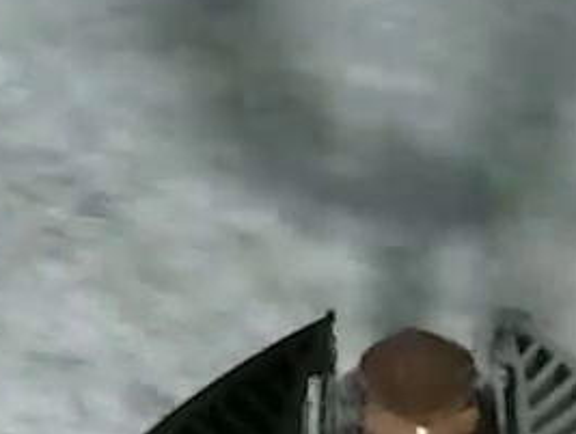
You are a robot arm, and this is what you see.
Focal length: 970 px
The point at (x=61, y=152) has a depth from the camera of 14.5cm.
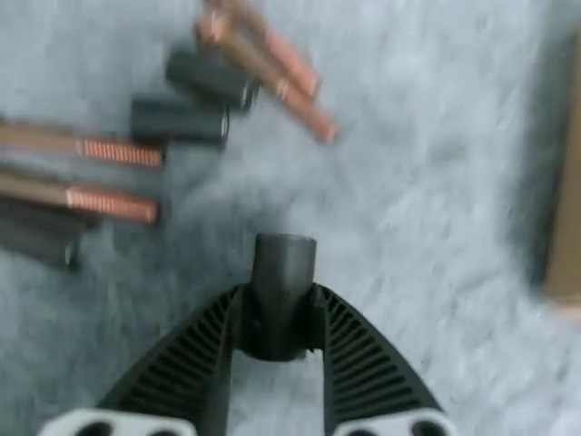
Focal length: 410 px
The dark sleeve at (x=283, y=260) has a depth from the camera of 11.7cm.
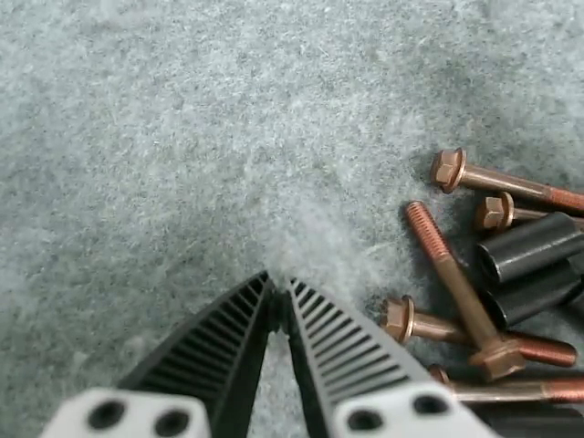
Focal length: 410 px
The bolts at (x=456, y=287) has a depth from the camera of 16.1cm.
